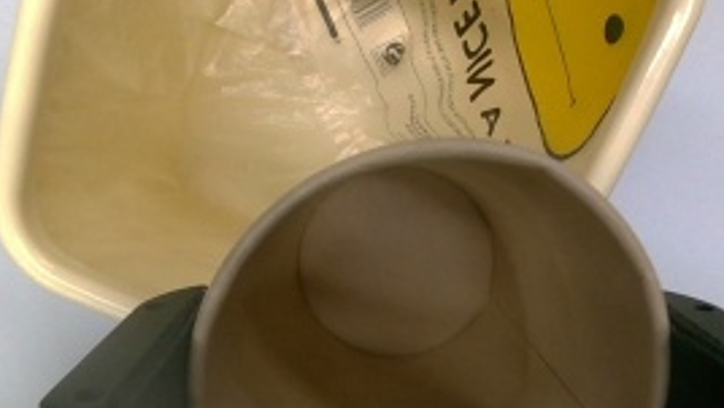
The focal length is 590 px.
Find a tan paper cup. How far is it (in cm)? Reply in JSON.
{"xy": [428, 347], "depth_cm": 16.2}
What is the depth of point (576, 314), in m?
0.097
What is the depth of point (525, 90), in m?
0.211
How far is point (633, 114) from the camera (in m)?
0.152
